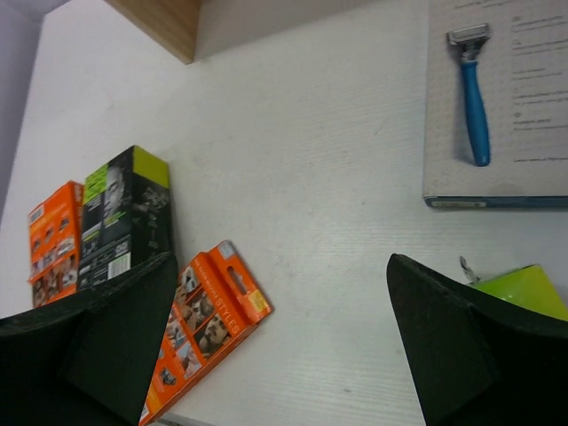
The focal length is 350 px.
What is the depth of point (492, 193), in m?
0.24
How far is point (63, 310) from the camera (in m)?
0.08
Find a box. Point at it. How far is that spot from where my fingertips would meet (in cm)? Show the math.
Where the fingertips would meet: at (275, 255), depth ~ 14.9 cm
Box: at (127, 208), depth ~ 38.4 cm
Ahead = object depth - fingertip depth = 38.4 - 14.9 = 23.5 cm
Right of the fingertips ~ -16.8 cm
Down from the fingertips ~ -2.3 cm
Distance = sqrt(ahead**2 + right**2 + down**2) = sqrt(23.5**2 + (-16.8)**2 + (-2.3)**2) = 29.0 cm
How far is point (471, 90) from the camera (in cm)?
26.5
